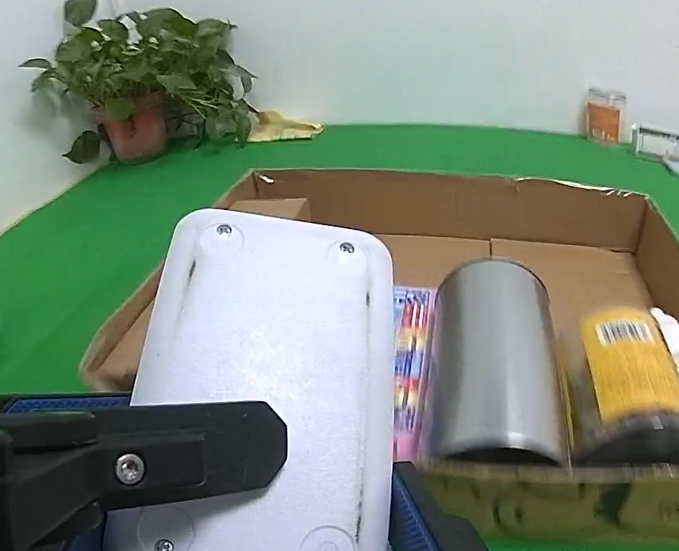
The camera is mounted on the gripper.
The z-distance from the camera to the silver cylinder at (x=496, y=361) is 0.284 meters.
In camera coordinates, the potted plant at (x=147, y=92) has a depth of 0.968 meters.
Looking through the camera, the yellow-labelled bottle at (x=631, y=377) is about 0.240 meters away.
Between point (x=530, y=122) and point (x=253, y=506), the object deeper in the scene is point (x=530, y=122).
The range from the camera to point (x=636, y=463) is 0.226 meters.
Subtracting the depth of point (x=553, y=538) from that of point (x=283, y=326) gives -0.128 meters.
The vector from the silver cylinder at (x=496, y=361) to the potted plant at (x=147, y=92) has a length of 0.967 meters.
